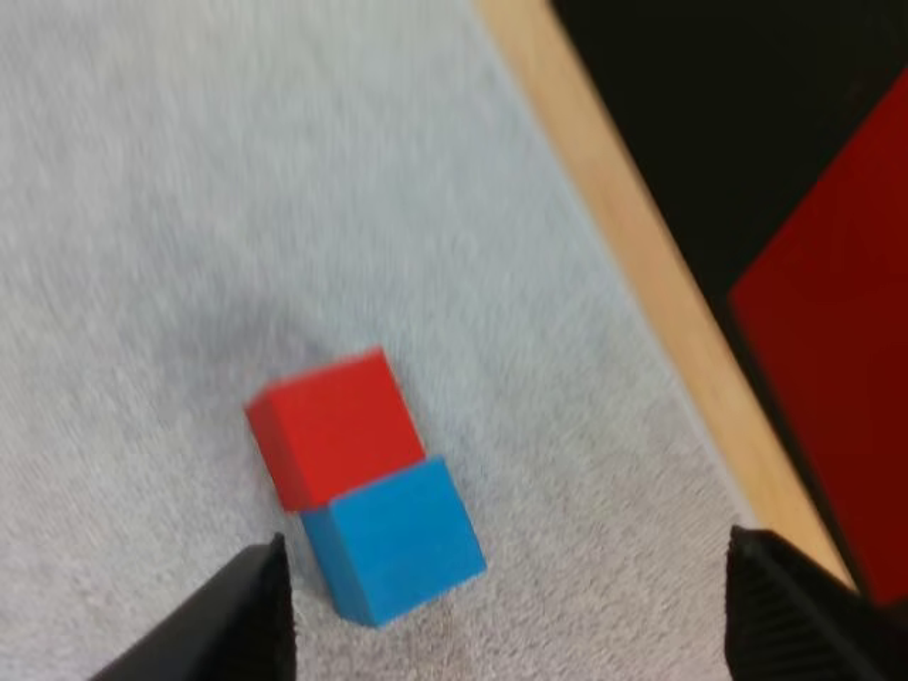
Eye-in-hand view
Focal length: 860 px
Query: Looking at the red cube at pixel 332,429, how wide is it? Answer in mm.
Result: Maybe 50 millimeters.
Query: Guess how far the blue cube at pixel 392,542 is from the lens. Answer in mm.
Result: The depth is 256 millimeters.
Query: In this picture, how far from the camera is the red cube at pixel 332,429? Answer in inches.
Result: Around 10.1 inches.
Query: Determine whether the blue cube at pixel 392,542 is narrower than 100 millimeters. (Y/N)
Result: Y
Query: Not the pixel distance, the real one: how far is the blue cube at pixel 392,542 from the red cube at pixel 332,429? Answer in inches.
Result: About 1.5 inches apart.
